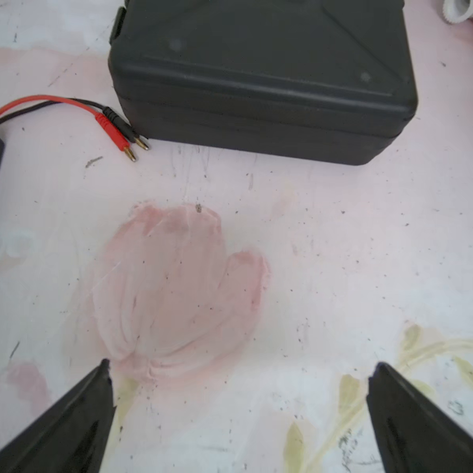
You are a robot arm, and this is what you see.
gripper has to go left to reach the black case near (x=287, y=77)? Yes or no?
No.
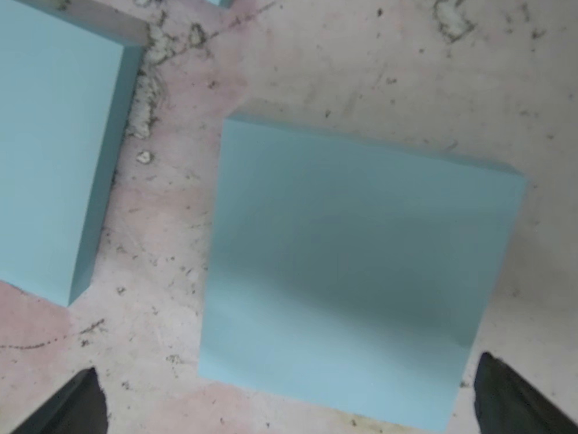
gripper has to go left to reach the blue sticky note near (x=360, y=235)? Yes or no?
No.
